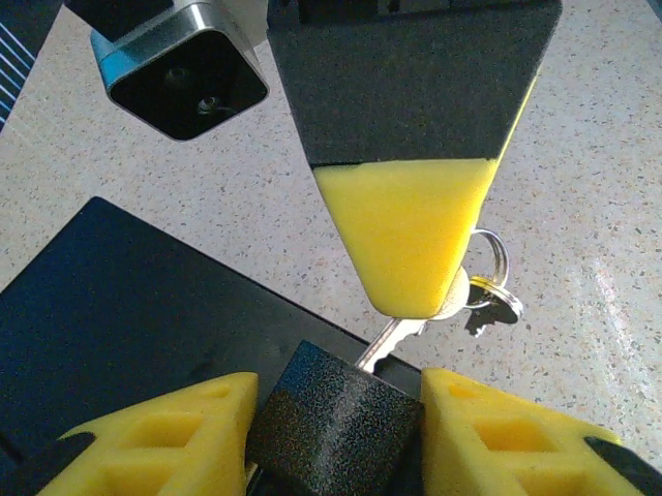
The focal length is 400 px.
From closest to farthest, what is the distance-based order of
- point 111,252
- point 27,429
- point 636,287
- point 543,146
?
point 27,429, point 111,252, point 636,287, point 543,146

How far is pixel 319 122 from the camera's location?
0.267 ft

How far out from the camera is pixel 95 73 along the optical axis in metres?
0.487

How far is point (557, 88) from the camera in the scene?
0.358 metres

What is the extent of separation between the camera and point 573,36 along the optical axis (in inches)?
15.12

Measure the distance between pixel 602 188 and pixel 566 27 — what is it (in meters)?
0.193

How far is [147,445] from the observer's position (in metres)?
0.069

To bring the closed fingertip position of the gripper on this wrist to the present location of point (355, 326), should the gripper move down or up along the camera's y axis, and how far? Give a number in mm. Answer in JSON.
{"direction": "down", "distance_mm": 22}

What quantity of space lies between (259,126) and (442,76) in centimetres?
34.5

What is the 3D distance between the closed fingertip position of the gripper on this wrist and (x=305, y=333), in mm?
21

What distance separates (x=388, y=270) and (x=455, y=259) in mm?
14

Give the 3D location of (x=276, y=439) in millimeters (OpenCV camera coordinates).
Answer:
(-11, 40, 82)

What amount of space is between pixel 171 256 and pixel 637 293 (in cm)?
29.2

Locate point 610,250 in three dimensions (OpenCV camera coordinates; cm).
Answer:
(19.8, 0.2, 28.2)

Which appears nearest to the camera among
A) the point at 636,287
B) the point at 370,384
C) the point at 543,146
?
the point at 370,384

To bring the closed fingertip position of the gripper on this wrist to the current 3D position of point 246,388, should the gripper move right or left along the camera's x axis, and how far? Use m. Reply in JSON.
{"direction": "left", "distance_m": 0.018}

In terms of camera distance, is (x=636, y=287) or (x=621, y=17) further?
(x=621, y=17)

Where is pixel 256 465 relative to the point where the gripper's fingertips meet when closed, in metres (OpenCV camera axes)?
(-0.017, 0.011, -0.010)

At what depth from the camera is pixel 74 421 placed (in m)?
0.104

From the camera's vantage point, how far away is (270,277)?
1.036ft

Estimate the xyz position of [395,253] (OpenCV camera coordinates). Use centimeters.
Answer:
(1.4, 0.1, 8.5)

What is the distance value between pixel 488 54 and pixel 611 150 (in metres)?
0.317

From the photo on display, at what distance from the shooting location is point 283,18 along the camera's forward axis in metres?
0.089

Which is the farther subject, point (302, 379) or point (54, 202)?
point (54, 202)

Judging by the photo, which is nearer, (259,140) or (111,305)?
(111,305)

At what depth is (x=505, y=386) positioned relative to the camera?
253 mm
